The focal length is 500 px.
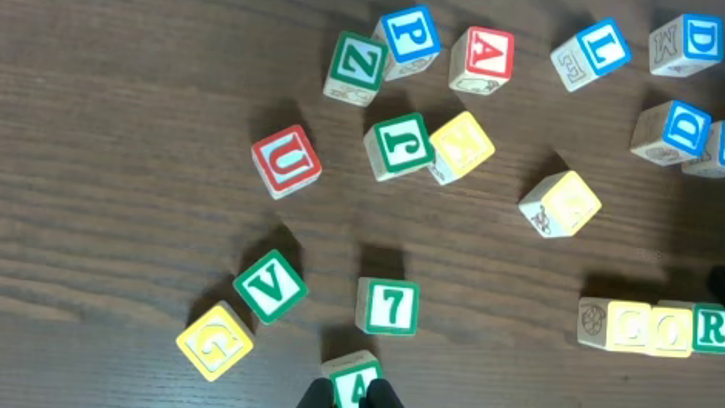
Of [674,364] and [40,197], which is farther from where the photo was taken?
[674,364]

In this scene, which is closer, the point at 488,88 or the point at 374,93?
the point at 374,93

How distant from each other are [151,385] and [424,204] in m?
0.20

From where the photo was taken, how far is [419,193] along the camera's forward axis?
1.054 feet

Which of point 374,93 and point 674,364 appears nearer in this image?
point 374,93

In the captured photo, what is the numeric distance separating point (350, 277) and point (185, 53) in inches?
6.65

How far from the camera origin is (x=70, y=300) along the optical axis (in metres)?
0.28

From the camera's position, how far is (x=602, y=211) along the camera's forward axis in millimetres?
345

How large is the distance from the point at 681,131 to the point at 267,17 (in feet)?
0.89

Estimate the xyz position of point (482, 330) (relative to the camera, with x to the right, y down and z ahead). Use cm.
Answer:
(7.7, 8.1, 32.0)

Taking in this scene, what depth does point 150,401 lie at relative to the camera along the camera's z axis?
0.28 meters

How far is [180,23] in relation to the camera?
0.997 ft

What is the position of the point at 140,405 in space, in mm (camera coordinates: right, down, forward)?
(-127, 116, 276)

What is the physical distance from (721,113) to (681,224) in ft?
0.29

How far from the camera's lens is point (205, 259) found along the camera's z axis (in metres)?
0.29

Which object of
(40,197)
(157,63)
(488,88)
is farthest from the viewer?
(488,88)

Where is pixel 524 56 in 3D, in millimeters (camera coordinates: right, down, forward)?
(109, -99, 346)

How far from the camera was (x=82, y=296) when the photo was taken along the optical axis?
276mm

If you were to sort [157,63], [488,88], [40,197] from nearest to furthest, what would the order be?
[40,197] < [157,63] < [488,88]

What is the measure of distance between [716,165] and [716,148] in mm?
11

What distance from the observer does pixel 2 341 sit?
26.5 centimetres

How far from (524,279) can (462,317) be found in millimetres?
49

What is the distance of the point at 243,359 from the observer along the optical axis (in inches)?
11.40
